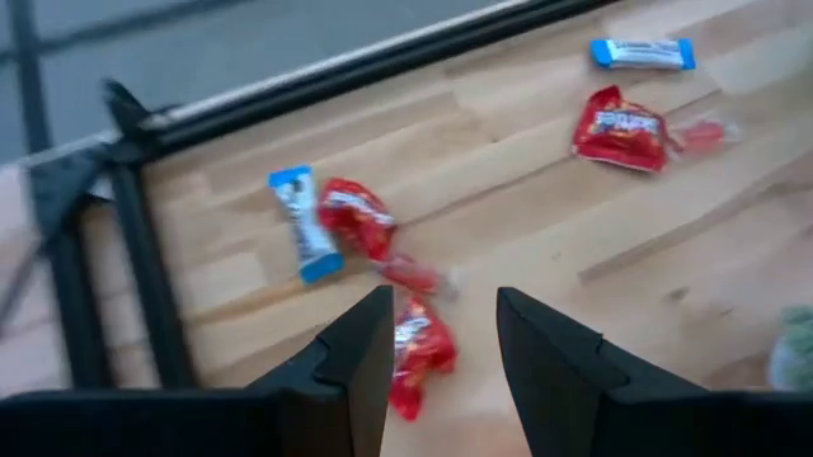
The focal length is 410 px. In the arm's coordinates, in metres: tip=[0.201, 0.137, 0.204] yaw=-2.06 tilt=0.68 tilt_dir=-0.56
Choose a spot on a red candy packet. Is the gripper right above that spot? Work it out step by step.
Red candy packet: pixel (424, 343)
Going straight down, the gripper lands at: (411, 347)
Gap right in the image ≈ 0.010 m
Gap up in the image ≈ 0.003 m
Image right, in the arm's axes = (cos(yaw), sin(yaw)) = (cos(-2.06), sin(-2.06)) = (-0.470, -0.883)
Image up, in the arm's axes = (-sin(yaw), cos(yaw)) = (0.883, -0.470)
Move = gap right × image right + gap up × image up = 0.010 × (-0.470, -0.883) + 0.003 × (0.883, -0.470) = (-0.002, -0.010) m
Goal = tip + move = (0.201, 0.137) + (-0.002, -0.010) = (0.199, 0.127) m
Distance to move = √((-0.002)² + (-0.010)²) = 0.010 m
Lined up (within 0.02 m)? 0.010 < 0.02, so yes
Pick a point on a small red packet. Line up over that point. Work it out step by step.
Small red packet: pixel (623, 139)
Going straight down, the gripper lands at: (411, 347)
Gap right in the image ≈ 0.183 m
Gap up in the image ≈ 0.173 m
Image right, in the arm's axes = (cos(yaw), sin(yaw)) = (cos(-2.06), sin(-2.06)) = (-0.470, -0.883)
Image up, in the arm's axes = (-sin(yaw), cos(yaw)) = (0.883, -0.470)
Move = gap right × image right + gap up × image up = 0.183 × (-0.470, -0.883) + 0.173 × (0.883, -0.470) = (0.067, -0.243) m
Goal = tip + move = (0.201, 0.137) + (0.067, -0.243) = (0.268, -0.106) m
Distance to move = √(0.067² + (-0.243)²) = 0.252 m
Lined up before moving (within 0.02 m)? 0.252 ≥ 0.02, so no
